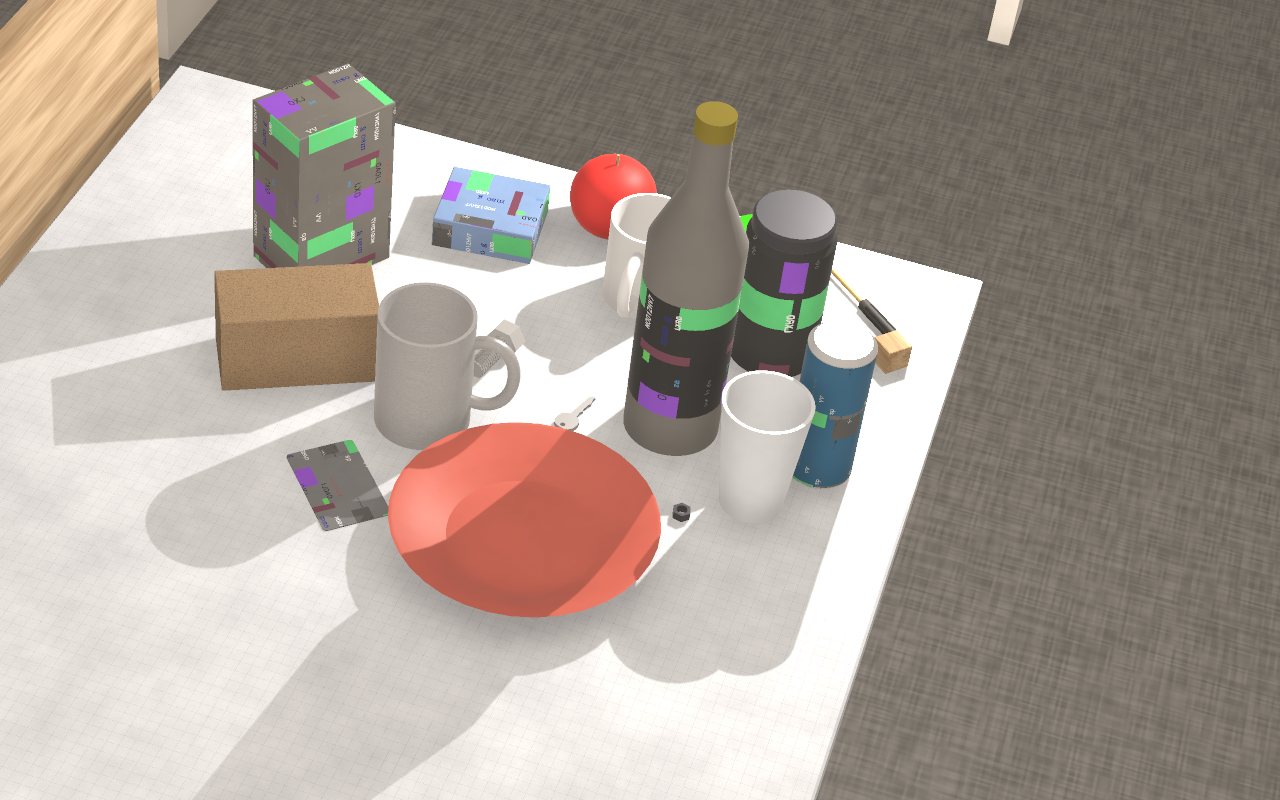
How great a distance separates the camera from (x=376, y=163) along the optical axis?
1993 millimetres

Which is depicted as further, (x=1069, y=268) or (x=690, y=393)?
(x=1069, y=268)

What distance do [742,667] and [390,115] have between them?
536mm

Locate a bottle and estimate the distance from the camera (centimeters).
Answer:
[689,300], 182.5 centimeters

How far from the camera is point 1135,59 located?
353.4 cm

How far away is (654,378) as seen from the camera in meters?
1.89

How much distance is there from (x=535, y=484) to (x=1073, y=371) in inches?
50.50

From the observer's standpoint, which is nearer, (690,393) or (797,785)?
(797,785)

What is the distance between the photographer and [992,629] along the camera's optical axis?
2680mm

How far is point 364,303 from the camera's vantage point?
1.92 meters

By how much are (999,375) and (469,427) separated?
1.20 metres

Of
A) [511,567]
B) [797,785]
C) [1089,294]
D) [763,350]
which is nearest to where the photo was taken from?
[797,785]

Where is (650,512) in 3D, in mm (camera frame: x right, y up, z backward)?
(8, -84, -1851)

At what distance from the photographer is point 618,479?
188.0 cm

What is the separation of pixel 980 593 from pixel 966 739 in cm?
21.3

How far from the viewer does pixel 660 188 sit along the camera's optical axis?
3.20 metres

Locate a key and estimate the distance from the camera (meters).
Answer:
(572, 417), 1.947 meters

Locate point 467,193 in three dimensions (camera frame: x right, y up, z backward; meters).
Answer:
(-0.146, 0.175, -2.100)

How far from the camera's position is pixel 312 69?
3.31 m
